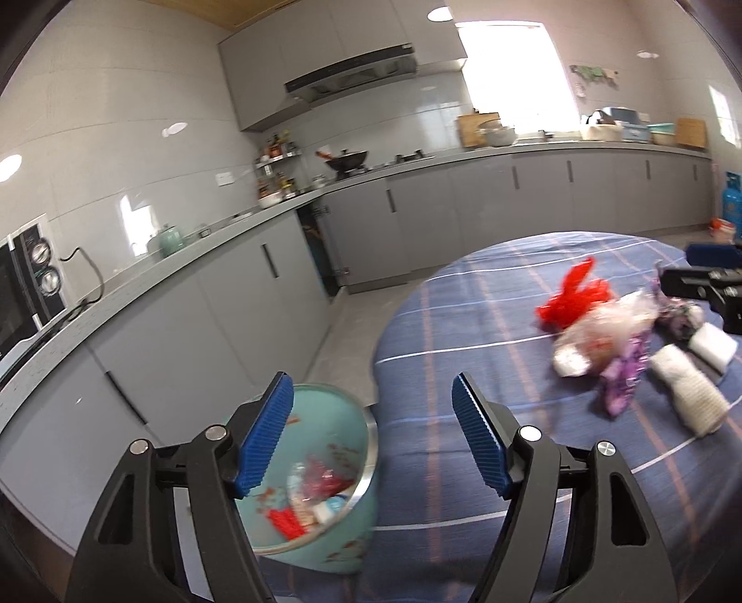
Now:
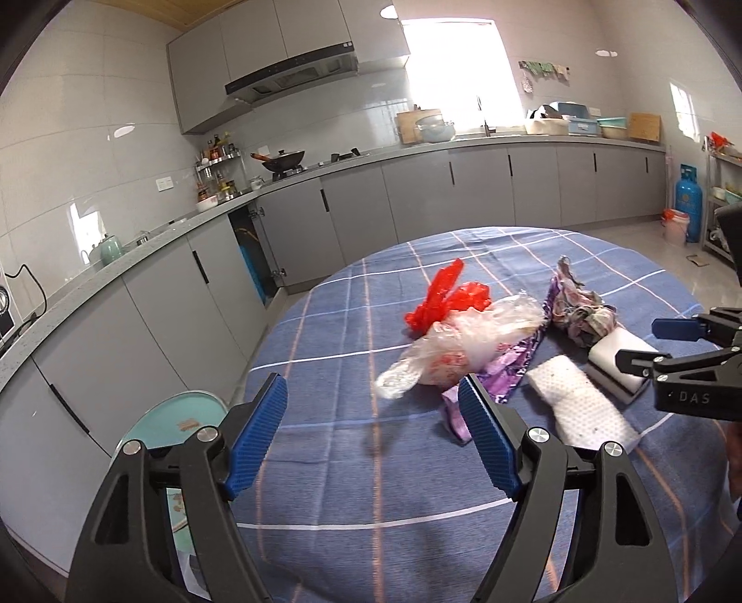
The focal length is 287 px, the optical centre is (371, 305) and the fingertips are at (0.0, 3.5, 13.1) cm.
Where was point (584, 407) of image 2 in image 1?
[694, 384]
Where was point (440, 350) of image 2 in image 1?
[592, 337]
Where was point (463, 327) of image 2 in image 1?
[609, 316]
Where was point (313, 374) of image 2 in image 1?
[459, 363]
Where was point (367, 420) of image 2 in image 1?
[529, 405]
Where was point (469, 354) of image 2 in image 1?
[614, 340]
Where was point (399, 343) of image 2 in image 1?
[534, 334]
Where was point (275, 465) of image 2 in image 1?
[450, 455]
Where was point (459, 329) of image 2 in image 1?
[607, 318]
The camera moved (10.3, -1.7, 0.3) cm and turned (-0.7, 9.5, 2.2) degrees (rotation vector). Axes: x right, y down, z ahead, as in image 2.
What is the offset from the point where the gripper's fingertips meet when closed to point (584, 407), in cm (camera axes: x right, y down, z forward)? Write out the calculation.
Match in image 1: (694, 384)
Lens distortion: too large to triangulate
Depth by eye ~ 14.9 cm
Right of the camera ~ 14.9 cm
Down from the camera ~ 7.2 cm
From the fingertips = (right, down, depth) - fingertips = (14.9, 7.2, 14.9) - (0.0, 3.5, 13.1) = (14.9, 3.7, 1.8) cm
Is that point where the fingertips would close? no
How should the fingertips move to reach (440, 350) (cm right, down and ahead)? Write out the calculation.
Match in image 1: (592, 337)
Lens distortion: too large to triangulate
Depth by eye ~ 21.0 cm
Right of the camera ~ 5.2 cm
Down from the camera ~ 3.4 cm
From the fingertips = (right, down, depth) - fingertips = (5.2, 3.4, 21.0) - (0.0, 3.5, 13.1) = (5.2, -0.1, 7.9) cm
Is that point where the fingertips would close? no
